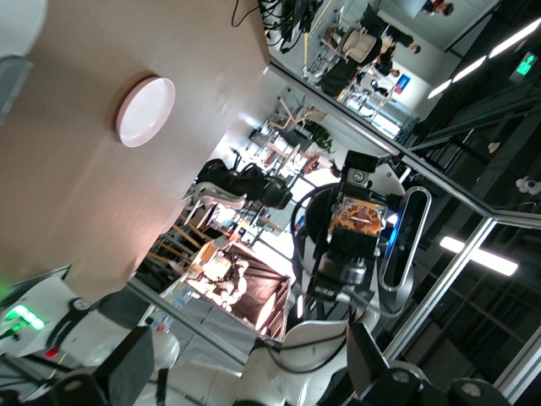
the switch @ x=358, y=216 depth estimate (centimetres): 34
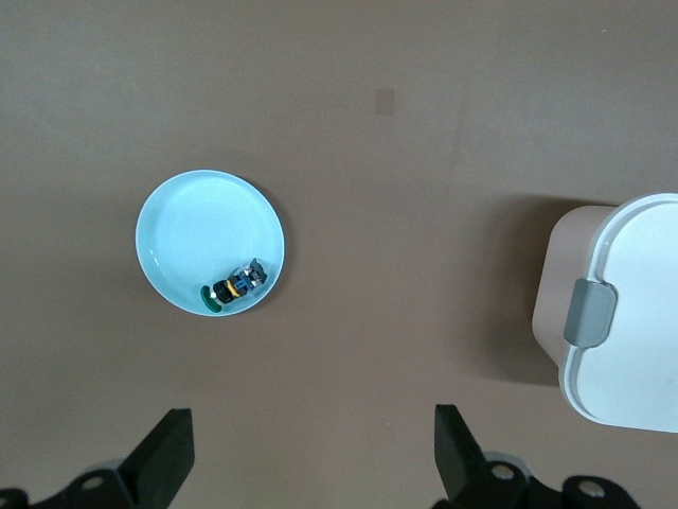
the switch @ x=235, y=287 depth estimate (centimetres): 50
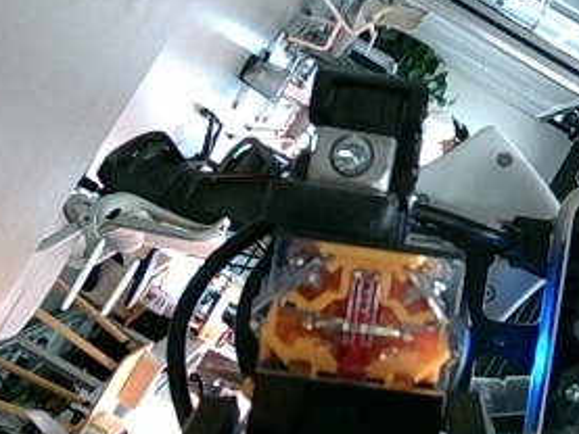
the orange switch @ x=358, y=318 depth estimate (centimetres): 16
